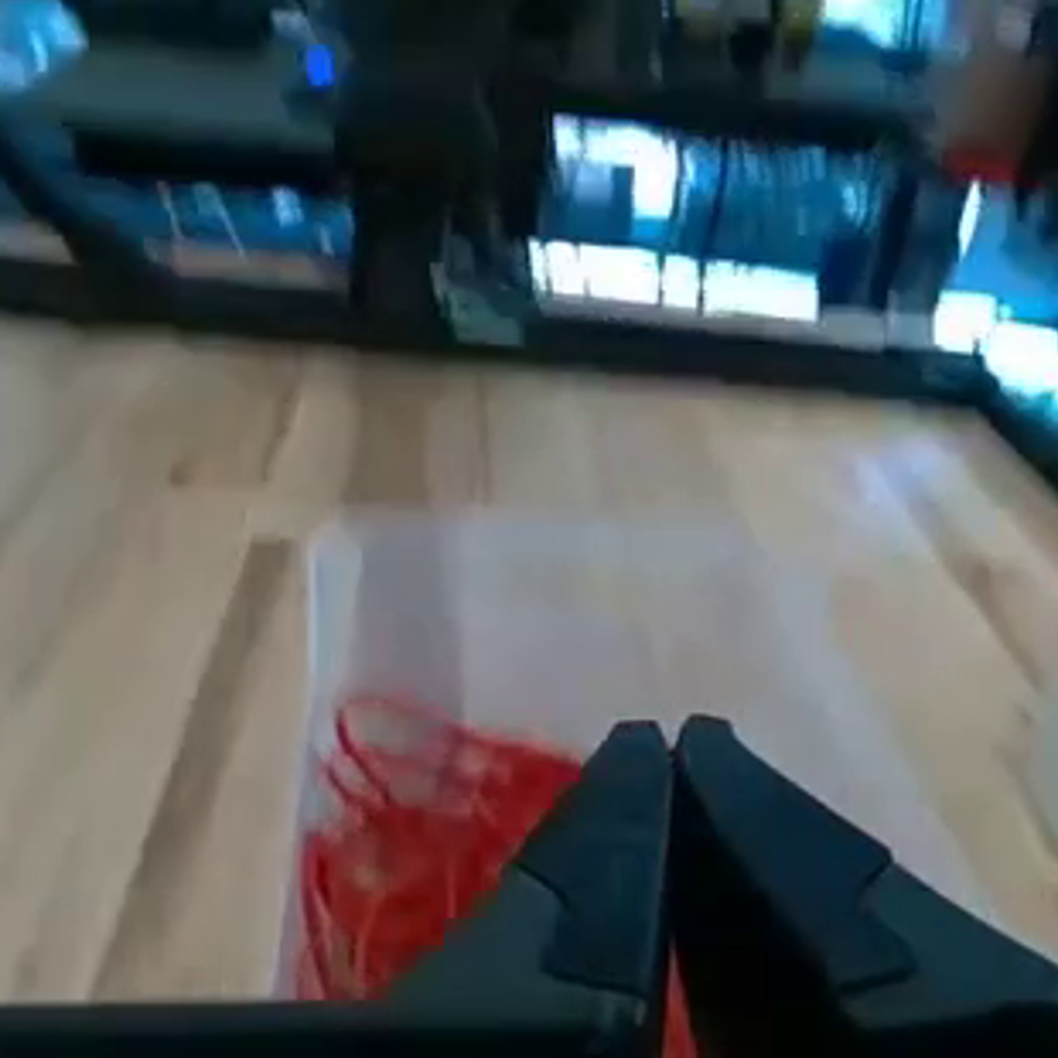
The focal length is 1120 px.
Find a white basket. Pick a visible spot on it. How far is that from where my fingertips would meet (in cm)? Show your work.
Where the fingertips would meet: at (682, 769), depth ≈ 10.9 cm
White basket: at (547, 626), depth ≈ 42.5 cm
Forward = object depth - fingertip depth = 42.5 - 10.9 = 31.6 cm
Right of the fingertips ≈ -2.1 cm
Down from the fingertips ≈ -0.1 cm
Straight-line distance = sqrt(forward^2 + right^2 + down^2) = sqrt(31.6^2 + (-2.1)^2 + (-0.1)^2) = 31.7 cm
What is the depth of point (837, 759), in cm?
37.9
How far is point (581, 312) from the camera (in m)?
0.695
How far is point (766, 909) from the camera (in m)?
0.069
